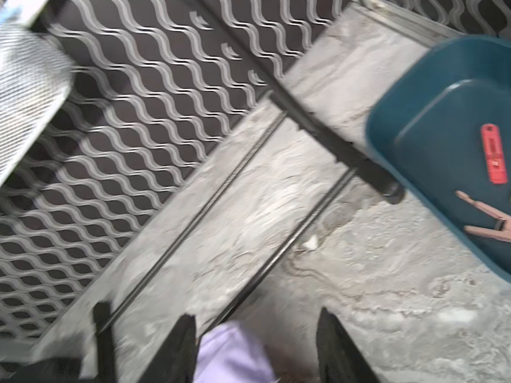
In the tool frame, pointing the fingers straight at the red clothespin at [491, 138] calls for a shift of 250 millimetres to the right and 45 millimetres down.
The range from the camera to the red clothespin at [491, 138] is 335 millimetres.
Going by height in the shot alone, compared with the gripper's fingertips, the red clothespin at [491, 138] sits higher.
